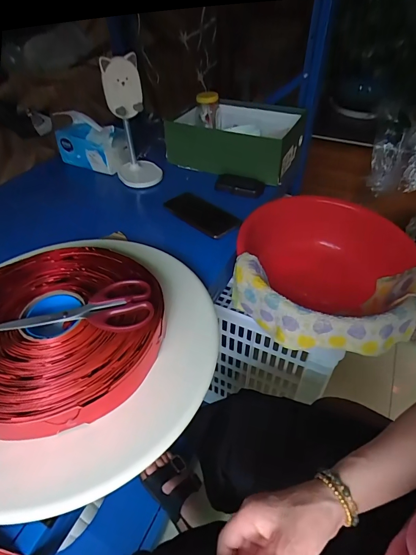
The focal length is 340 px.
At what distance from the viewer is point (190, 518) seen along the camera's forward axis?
2.275 feet

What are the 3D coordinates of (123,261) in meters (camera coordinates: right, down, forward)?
(-0.127, -0.024, 0.505)

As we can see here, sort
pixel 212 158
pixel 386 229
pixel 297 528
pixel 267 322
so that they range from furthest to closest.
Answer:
pixel 212 158 → pixel 386 229 → pixel 267 322 → pixel 297 528

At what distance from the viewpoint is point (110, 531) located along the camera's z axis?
723 millimetres

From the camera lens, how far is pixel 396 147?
1280mm

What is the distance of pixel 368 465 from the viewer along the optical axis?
1.012 feet

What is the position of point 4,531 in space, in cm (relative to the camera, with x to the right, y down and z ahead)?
(-19.0, 23.6, 31.3)

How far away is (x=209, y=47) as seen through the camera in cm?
181.2

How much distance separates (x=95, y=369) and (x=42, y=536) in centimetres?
15.8

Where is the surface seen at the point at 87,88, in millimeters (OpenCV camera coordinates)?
(-366, -573, 1019)

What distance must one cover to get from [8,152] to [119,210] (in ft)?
1.800

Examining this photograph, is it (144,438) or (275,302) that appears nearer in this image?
(144,438)

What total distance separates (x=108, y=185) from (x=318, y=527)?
0.803m

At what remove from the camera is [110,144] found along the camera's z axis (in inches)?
32.89

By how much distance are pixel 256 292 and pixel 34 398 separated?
341 millimetres

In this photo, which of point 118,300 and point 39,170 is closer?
point 118,300

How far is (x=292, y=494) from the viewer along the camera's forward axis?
1.003 ft

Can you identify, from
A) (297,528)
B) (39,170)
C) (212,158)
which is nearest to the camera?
(297,528)

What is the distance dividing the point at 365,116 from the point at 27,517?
1861 mm

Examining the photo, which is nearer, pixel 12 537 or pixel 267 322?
pixel 12 537

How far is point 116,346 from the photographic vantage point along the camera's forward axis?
39.7cm

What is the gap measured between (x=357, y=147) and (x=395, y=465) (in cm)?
140.1

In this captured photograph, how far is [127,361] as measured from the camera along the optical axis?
38.2 centimetres
